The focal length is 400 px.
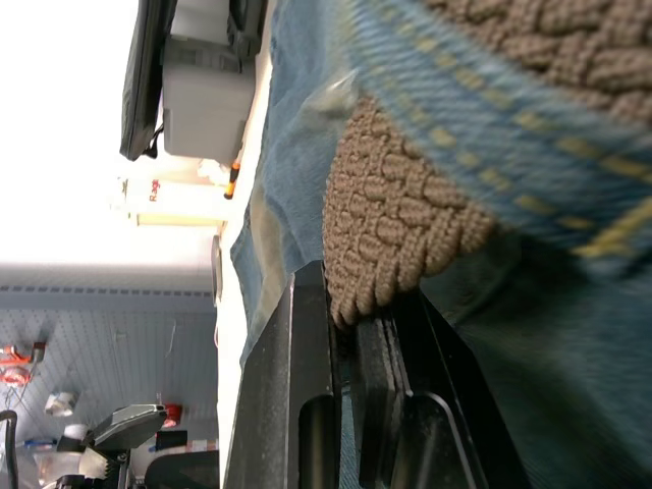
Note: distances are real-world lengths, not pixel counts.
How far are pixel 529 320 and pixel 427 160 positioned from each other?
4.3cm

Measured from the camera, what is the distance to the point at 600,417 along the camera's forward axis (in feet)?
0.224

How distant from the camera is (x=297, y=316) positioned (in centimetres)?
6.7

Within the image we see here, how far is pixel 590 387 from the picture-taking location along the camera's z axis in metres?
0.070

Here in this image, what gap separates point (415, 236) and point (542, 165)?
0.072 ft

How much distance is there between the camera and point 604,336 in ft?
0.221

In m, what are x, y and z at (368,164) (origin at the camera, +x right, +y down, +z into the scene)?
(0.007, -0.013, 0.068)

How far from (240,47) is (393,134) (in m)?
0.618

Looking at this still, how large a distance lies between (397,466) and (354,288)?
0.028 metres

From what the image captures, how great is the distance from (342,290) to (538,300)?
0.132 ft

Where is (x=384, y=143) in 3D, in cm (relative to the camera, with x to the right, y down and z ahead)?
(0.9, -1.6, 6.5)

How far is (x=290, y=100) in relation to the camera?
251 millimetres

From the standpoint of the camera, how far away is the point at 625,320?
65 mm

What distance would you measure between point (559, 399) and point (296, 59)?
23.6 centimetres

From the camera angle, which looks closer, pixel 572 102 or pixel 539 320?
pixel 572 102

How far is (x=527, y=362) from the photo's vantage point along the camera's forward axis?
0.268ft

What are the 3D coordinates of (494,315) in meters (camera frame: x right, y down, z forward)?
(0.037, 0.017, 0.088)

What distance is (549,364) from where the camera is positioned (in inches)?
3.01

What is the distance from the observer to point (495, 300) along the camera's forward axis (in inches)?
3.43

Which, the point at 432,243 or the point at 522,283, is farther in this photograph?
the point at 522,283
